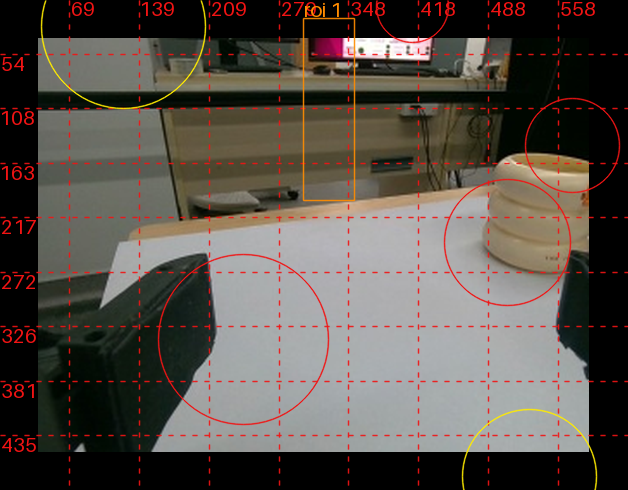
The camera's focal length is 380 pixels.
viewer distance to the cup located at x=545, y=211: 0.32 m
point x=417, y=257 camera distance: 0.38 m
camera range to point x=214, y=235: 0.44 m
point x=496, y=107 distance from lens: 1.67 m
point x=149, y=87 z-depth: 1.24 m
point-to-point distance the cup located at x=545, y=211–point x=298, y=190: 2.12 m
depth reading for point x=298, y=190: 2.39 m
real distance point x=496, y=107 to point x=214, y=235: 1.69 m
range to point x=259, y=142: 1.45 m
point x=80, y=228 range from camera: 1.37 m
